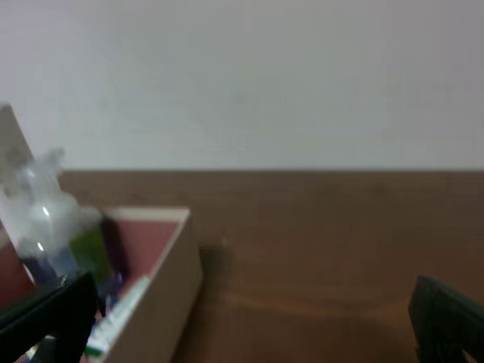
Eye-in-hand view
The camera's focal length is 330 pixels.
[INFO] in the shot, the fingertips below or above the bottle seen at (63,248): below
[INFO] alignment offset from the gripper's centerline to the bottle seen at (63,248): left by 16.9 cm and down by 10.7 cm
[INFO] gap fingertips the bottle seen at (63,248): 26.1 cm
